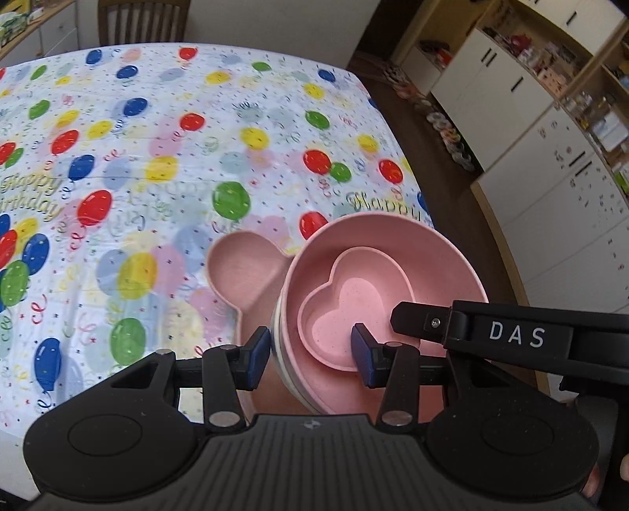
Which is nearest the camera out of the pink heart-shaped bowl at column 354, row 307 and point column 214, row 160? pink heart-shaped bowl at column 354, row 307
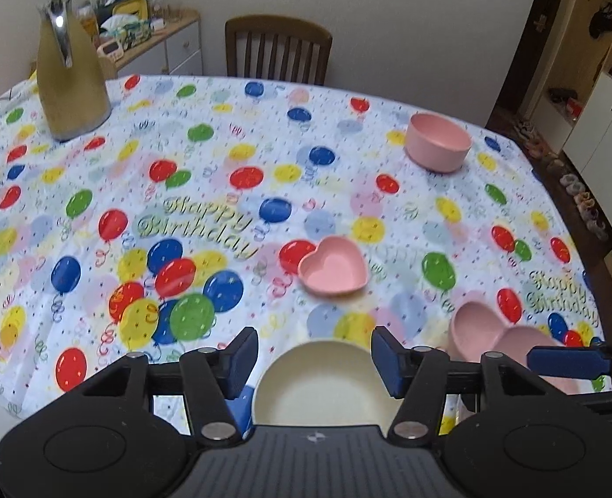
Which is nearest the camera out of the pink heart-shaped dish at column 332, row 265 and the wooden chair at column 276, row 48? pink heart-shaped dish
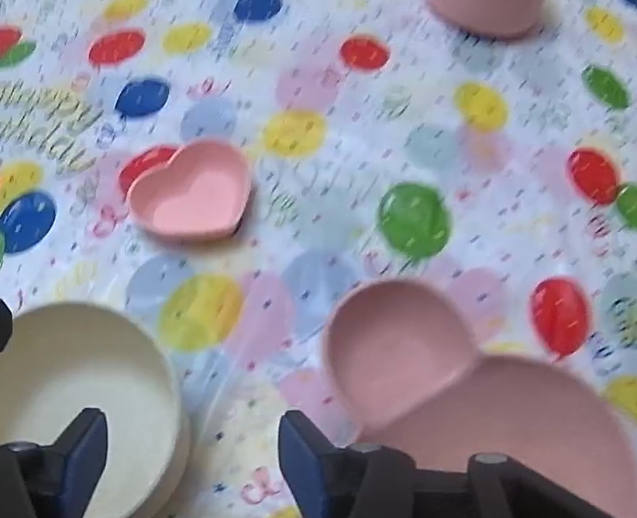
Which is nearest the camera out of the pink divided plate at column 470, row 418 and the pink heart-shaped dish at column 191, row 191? pink divided plate
